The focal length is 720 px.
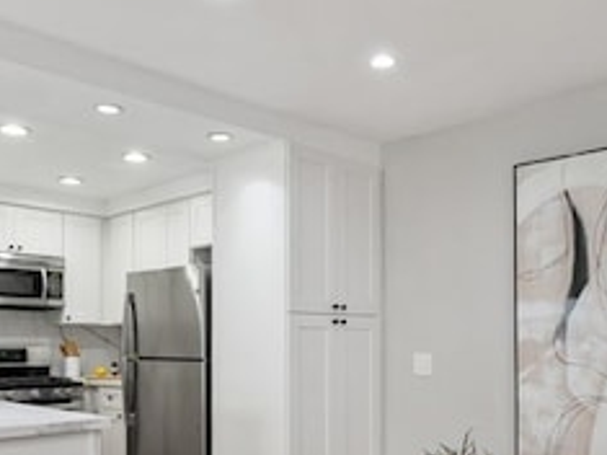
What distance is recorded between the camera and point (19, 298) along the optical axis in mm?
5479

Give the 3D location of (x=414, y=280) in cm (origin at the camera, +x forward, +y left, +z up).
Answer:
(426, -66, -33)

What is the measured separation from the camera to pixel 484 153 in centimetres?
402

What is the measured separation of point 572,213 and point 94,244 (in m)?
4.01

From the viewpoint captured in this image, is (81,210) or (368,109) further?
(81,210)

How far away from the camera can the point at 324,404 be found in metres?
4.00

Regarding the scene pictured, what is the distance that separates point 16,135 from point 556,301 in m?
3.13

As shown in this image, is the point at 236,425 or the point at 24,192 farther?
the point at 24,192

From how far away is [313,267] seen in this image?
4.07 meters

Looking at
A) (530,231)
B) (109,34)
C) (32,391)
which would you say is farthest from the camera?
(32,391)

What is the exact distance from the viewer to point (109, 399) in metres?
5.54

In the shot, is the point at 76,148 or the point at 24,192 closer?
the point at 76,148

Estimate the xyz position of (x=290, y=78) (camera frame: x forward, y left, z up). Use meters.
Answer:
(3.50, 0.05, 0.67)

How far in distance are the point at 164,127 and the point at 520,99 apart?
1.81 metres

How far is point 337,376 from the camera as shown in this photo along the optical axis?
4.10m

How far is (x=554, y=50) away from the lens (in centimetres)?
315

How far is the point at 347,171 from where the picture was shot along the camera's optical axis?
4357mm

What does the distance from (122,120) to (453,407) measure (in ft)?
7.55

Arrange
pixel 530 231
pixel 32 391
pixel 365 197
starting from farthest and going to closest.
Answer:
pixel 32 391, pixel 365 197, pixel 530 231

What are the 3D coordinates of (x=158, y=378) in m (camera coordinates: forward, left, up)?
(4.64, 0.93, -1.00)

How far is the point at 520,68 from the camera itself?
11.0ft

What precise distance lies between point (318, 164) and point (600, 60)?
5.19ft

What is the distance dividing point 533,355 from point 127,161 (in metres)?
2.83
